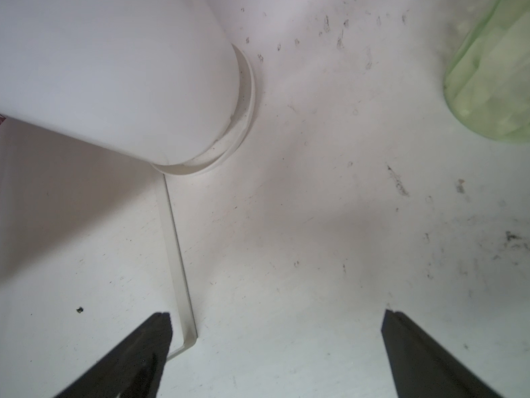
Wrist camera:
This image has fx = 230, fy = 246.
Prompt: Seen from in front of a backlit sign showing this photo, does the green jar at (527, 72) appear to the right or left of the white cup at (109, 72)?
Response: Right.

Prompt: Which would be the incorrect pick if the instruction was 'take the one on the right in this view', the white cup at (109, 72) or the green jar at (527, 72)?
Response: The white cup.

